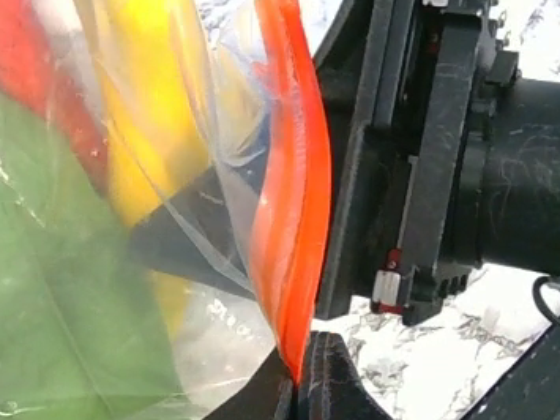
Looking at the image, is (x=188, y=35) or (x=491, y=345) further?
(x=491, y=345)

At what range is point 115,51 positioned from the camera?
0.781ft

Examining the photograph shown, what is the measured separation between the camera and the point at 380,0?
7.11 inches

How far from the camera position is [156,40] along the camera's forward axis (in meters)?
0.233

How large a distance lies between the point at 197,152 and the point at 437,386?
0.197m

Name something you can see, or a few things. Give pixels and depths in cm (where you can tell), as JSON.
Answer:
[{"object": "red-orange zip strip", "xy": [292, 190]}, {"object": "yellow banana", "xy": [139, 48], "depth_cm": 23.4}]

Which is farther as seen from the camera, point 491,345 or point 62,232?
point 491,345

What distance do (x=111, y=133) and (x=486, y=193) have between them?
0.424 ft

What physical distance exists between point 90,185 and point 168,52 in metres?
0.053

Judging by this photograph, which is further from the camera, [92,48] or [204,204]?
[92,48]

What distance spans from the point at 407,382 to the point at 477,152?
0.188 meters

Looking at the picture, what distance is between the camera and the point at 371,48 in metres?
0.180

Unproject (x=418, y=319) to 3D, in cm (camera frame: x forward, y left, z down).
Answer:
(19.5, -4.1, 3.2)

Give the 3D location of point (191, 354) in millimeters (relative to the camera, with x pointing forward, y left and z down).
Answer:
(252, 32, 53)

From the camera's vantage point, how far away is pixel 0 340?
238mm

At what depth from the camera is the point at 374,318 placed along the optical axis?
332mm

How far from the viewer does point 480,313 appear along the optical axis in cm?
36.4

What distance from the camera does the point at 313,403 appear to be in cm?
9.9
